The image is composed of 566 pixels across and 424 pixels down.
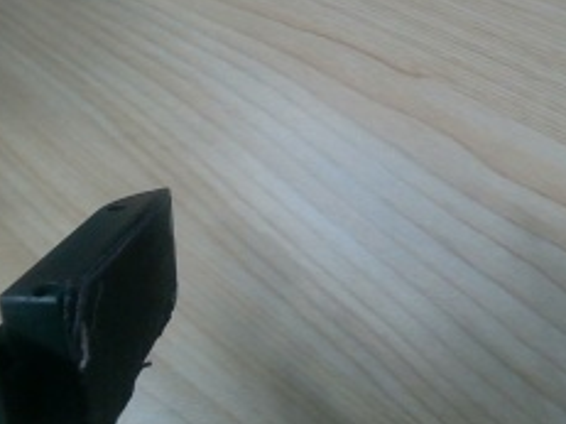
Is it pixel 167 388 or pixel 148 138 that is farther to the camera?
pixel 148 138

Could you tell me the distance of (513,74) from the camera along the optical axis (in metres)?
0.162

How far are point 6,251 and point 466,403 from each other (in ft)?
0.426

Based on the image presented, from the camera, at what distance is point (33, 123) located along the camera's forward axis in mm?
185

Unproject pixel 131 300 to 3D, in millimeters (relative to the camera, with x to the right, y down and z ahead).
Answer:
(-22, 13, 80)

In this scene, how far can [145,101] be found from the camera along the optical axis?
18.3 centimetres

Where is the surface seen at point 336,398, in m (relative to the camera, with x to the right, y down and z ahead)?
(0.012, 0.041, 0.119)

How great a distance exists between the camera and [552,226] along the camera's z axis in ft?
0.432

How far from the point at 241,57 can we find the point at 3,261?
0.322 feet

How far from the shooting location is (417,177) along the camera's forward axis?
0.482 ft

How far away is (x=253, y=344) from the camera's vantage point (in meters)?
0.130

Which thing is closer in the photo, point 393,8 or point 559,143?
point 559,143

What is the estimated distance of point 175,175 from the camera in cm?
16.3

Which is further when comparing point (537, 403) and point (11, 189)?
point (11, 189)

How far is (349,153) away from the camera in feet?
0.511

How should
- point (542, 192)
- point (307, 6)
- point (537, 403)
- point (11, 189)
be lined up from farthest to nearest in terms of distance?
point (307, 6), point (11, 189), point (542, 192), point (537, 403)

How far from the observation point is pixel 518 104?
0.155 m

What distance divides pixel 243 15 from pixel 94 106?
0.064m

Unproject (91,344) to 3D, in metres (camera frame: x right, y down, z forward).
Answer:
(-0.024, 0.017, 0.069)

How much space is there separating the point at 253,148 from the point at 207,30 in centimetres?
6.2

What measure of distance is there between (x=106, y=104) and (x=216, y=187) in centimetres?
5.7

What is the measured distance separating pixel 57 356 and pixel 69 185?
0.111m

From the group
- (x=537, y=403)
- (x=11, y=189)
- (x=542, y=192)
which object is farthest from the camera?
(x=11, y=189)
